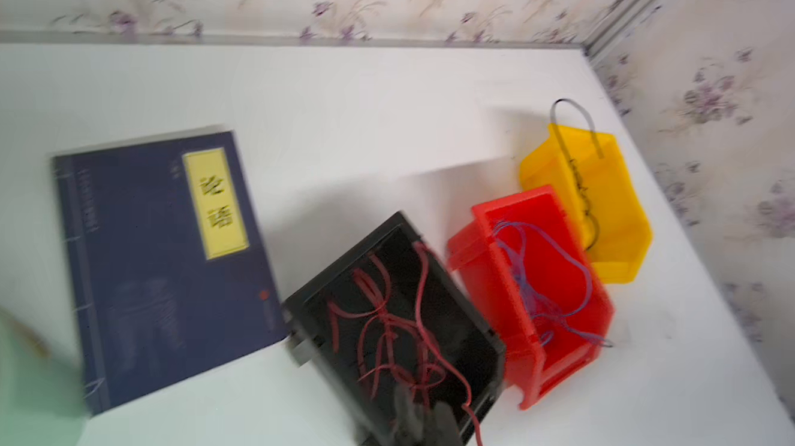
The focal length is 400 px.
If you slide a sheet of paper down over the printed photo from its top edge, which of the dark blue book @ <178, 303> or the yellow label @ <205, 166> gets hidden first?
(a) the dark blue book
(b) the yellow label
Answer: b
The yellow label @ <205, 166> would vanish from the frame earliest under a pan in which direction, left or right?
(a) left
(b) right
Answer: b
